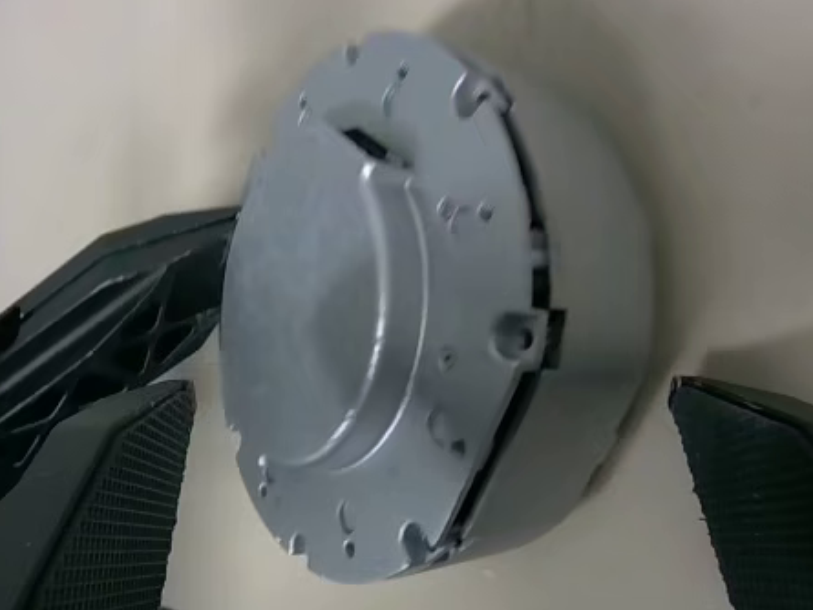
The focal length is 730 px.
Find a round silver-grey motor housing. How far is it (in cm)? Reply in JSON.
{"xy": [439, 289], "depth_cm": 9.9}
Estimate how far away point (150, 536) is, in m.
0.082
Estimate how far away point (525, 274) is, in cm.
8.8
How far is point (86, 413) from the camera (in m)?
0.082
